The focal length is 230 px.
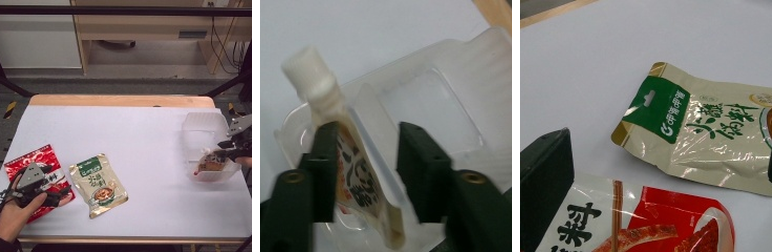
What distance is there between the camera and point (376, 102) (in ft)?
0.904

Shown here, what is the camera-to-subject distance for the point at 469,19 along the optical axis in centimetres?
35.9

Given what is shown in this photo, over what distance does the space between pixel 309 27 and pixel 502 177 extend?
0.889ft

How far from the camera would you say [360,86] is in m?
0.274

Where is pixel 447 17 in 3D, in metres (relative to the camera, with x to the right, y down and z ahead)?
(0.087, -0.157, 0.347)

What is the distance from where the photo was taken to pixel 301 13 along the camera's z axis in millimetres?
273

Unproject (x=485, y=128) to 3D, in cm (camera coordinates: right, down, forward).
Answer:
(12.1, 0.3, 30.5)

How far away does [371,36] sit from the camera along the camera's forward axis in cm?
29.8

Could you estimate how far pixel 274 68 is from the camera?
245 mm

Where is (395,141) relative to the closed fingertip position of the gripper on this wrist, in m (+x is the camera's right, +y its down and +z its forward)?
(0.019, 0.011, 0.158)

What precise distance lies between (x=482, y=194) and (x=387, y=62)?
251mm

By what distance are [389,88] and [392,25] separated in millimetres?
94

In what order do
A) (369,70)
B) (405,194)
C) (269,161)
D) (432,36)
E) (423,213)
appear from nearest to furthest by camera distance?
(423,213)
(269,161)
(405,194)
(369,70)
(432,36)

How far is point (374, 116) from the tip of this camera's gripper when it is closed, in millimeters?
159

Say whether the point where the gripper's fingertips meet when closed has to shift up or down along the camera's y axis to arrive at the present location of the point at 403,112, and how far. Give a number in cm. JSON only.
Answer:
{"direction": "up", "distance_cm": 2.2}

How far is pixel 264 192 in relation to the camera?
212 millimetres

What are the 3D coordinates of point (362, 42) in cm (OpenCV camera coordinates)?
(-3.1, -10.7, 29.1)

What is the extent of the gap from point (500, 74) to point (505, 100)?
2.9 cm

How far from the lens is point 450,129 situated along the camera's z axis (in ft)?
0.977

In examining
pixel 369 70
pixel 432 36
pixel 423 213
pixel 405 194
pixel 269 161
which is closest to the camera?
pixel 423 213

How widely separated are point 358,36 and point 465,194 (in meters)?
0.269

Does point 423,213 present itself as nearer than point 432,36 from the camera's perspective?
Yes

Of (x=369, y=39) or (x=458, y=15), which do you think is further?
(x=458, y=15)

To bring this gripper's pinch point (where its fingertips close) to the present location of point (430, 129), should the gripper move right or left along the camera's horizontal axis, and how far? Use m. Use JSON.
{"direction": "right", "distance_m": 0.062}

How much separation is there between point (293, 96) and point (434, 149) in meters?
0.206

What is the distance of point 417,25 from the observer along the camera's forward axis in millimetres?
326

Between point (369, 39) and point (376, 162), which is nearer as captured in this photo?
point (376, 162)
